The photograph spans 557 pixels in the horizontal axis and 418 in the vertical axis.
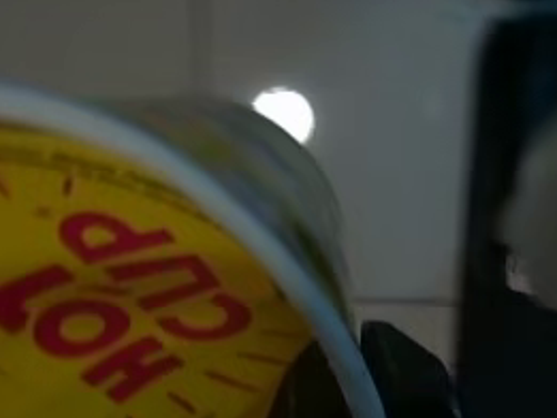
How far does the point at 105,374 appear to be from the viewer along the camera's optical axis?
13.3cm

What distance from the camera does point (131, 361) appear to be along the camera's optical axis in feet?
0.438

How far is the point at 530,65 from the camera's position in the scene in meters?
0.561

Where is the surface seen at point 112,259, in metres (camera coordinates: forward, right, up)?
(0.121, -0.023, -0.007)

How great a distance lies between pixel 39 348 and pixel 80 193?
0.106 ft

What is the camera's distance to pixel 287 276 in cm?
7.6

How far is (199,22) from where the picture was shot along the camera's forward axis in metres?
0.607

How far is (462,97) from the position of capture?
0.576m

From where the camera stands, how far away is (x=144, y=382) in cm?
13.6

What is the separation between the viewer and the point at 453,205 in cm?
58.8

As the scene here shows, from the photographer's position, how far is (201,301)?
0.130 meters

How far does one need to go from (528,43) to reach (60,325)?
19.24 inches

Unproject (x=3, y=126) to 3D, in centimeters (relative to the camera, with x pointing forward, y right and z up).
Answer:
(8.2, -2.6, 0.8)

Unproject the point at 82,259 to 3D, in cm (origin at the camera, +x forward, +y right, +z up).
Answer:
(12.0, -2.7, -0.7)
